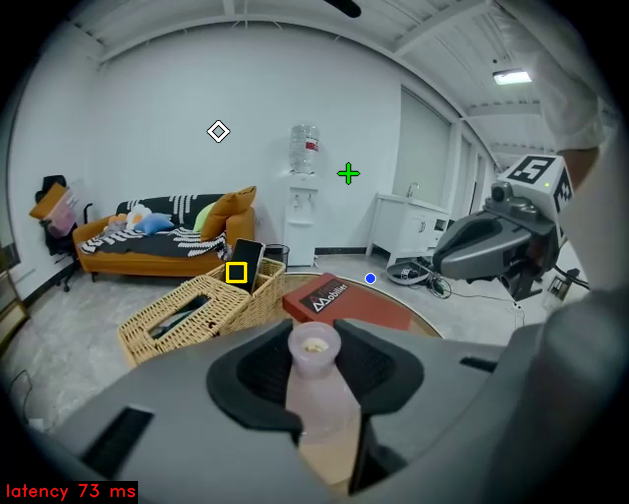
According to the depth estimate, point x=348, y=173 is 1514 millimeters from the camera.
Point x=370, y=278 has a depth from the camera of 1384 millimeters.
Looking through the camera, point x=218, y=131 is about 1032 millimeters away.
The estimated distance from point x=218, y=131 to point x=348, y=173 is 1397 millimeters.
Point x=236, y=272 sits 285 millimeters from the camera.
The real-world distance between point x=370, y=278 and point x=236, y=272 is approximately 1329 millimeters.
